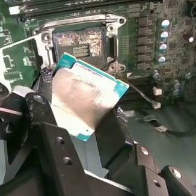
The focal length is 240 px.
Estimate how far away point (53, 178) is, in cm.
7.1
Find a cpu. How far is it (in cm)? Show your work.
Position in the image: (83, 95)
Edge pixels: (51, 84), (106, 112)
Span in the image = sqrt((106 - 51)^2 + (112 - 84)^2) = 62 px
Real span: about 3.9 cm
Distance from the camera = focal length * real span / span in the image = 240 * 3.9 / 62 = 15.1 cm
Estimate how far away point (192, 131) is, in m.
0.27
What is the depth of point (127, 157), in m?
0.12
